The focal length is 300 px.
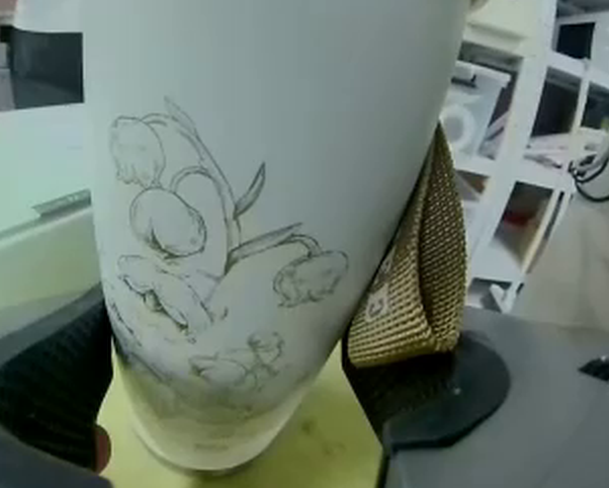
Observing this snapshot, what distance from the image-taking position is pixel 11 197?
0.126 metres

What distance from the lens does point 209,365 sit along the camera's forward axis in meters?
0.096

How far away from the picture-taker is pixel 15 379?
2.59 inches

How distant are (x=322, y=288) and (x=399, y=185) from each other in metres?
0.033

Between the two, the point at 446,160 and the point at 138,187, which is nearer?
the point at 138,187

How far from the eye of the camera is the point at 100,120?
0.056 metres

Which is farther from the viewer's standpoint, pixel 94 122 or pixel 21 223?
pixel 21 223

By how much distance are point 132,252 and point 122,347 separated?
0.054 meters

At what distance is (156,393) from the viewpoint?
4.47 inches

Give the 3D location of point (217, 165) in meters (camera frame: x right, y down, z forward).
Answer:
(-0.017, -0.015, 0.056)

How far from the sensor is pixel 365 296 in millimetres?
106

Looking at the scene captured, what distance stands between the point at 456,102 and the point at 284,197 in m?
1.149

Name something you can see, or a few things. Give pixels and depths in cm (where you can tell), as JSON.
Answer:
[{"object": "tan woven strap", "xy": [419, 264]}, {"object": "cream bottle", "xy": [255, 134], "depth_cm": 5.3}]

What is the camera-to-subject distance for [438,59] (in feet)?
0.197

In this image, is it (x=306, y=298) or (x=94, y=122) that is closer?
(x=94, y=122)

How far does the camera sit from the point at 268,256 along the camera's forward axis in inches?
2.79

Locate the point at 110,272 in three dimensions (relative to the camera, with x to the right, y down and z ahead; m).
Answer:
(-0.058, 0.012, 0.084)
